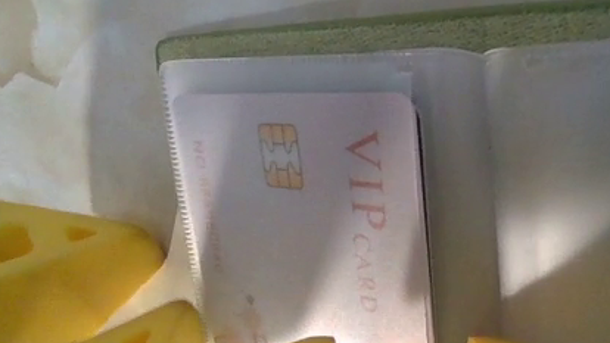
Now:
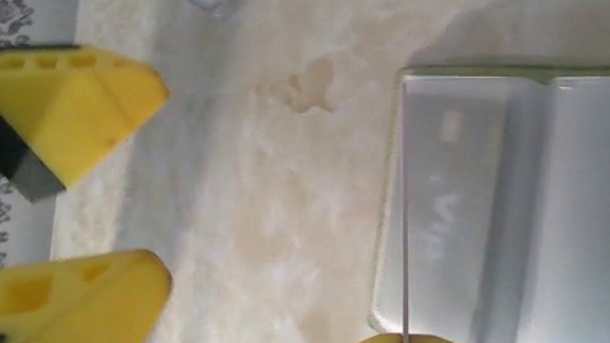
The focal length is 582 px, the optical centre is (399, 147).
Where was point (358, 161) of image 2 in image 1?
[124, 171]
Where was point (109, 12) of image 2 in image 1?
out of view
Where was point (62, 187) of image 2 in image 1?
out of view
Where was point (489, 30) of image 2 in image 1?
out of view
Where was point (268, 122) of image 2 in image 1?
out of view
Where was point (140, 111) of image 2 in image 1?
out of view
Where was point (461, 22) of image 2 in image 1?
out of view
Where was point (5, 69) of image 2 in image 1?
out of view
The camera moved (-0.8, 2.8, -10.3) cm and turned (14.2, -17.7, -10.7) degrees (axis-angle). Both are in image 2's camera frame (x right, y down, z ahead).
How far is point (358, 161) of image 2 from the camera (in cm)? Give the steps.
In image 1: (124, 171)
Lens distortion: small
Without the rotation = (124, 171) rotated by (-14.2, 17.7, 10.7) degrees = (304, 278)
Parallax in y = 278 - 161 = 117 px
Pixels from centre = 278 - 147 = 131 px
Depth = (focal length × move down - pixels from centre × move ahead) / parallax = (582 × 2.8 - 131 × (-10.3)) / 117 = (1629.6 - (-1349.3)) / 117 = 2978.9 / 117 = 25.5 cm
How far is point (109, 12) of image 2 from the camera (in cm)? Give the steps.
In image 1: out of view, so can't triangulate
Estimated depth ≈ 56.5 cm
